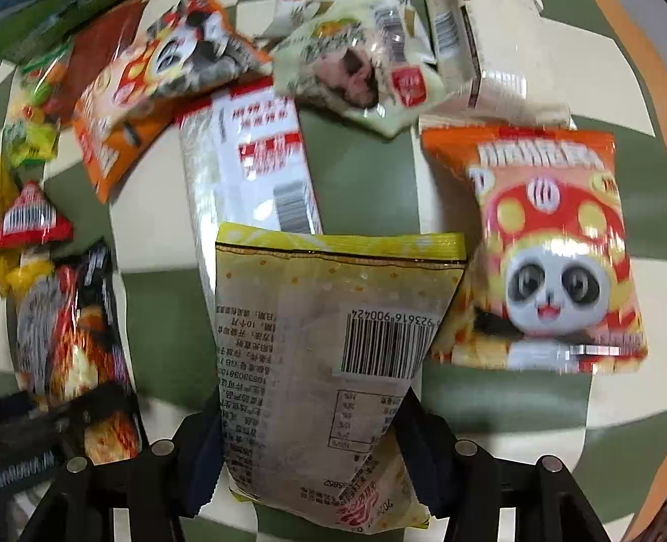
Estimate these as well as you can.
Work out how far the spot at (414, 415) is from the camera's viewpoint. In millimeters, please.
Around 86 mm.
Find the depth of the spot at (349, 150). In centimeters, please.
Around 11.9 cm.
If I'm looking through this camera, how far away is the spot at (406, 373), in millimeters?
Around 80 mm.
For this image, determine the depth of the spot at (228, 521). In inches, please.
Around 5.0 in.
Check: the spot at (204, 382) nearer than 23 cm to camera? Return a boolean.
True
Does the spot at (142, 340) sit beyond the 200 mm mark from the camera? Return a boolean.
False
